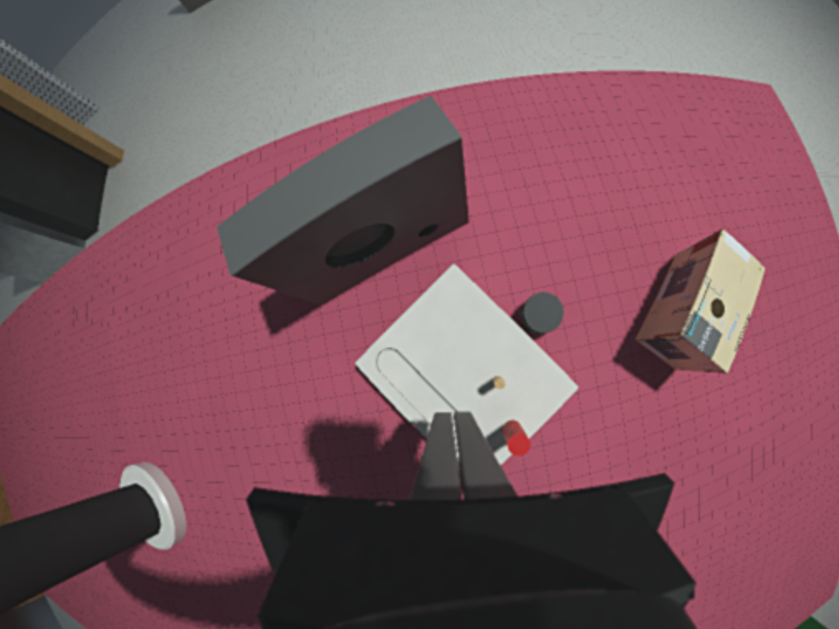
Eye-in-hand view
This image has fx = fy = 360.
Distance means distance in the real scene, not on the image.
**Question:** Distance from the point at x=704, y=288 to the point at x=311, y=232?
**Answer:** 0.20 m

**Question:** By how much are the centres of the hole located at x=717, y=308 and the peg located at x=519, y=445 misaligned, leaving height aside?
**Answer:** 0.13 m

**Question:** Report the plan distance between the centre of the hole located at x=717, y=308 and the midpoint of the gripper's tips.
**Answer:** 0.15 m

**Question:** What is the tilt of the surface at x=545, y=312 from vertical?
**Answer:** 90°

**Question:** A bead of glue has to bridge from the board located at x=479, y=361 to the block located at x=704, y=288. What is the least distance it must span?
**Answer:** 0.05 m

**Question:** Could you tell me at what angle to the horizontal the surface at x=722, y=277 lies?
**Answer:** 0°

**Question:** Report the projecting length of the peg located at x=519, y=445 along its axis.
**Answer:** 0.04 m

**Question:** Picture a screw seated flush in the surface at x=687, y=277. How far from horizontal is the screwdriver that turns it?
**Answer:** 0°

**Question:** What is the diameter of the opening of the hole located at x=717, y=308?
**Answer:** 0.01 m

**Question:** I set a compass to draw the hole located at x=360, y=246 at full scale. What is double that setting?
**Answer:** 0.04 m

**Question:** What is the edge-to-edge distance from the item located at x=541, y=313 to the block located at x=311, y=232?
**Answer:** 0.07 m

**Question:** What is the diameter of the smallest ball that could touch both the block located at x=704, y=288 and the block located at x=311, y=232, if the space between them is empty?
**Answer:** 0.14 m

